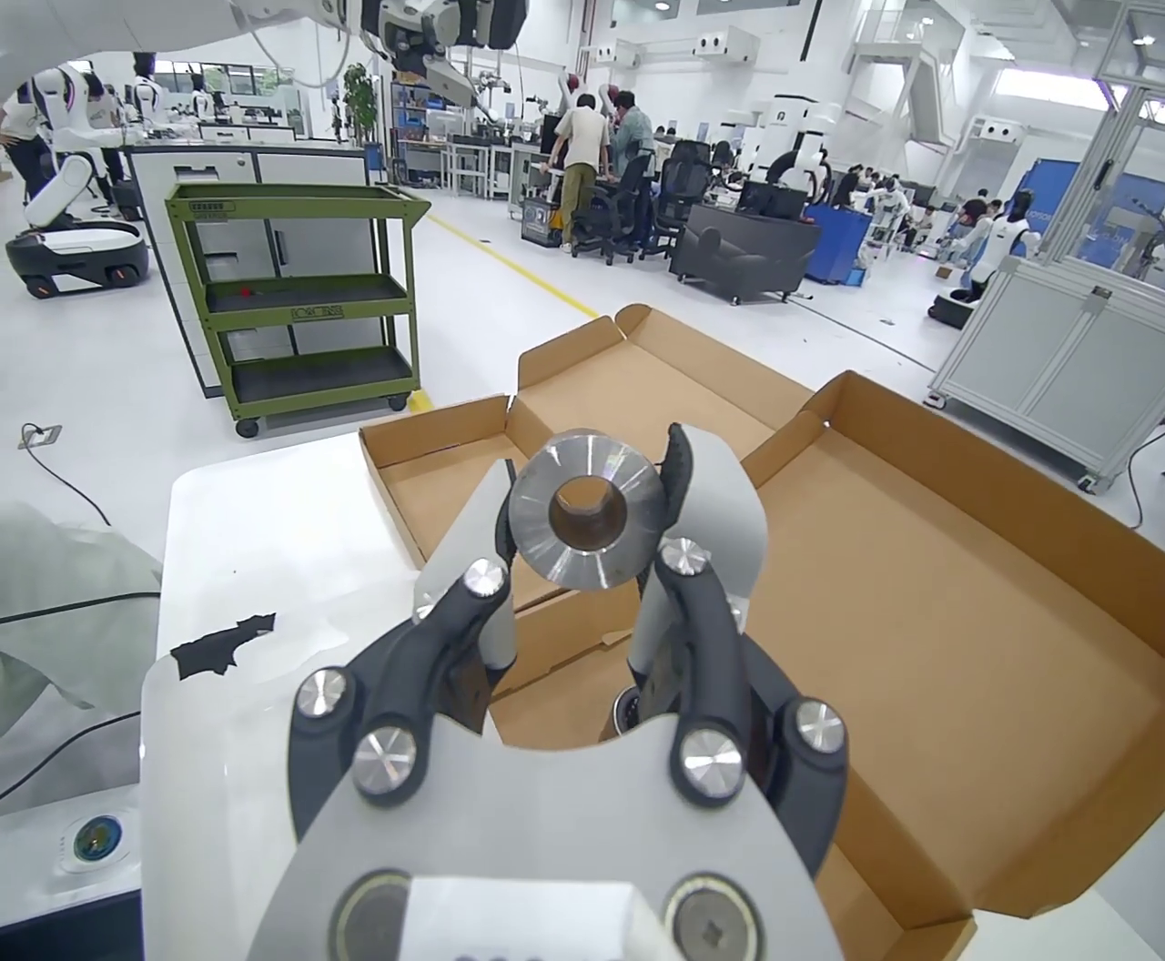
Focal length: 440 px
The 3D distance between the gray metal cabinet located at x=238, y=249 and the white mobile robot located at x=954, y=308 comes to 443.6 centimeters.
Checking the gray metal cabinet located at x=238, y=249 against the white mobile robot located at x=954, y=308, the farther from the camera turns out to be the white mobile robot.
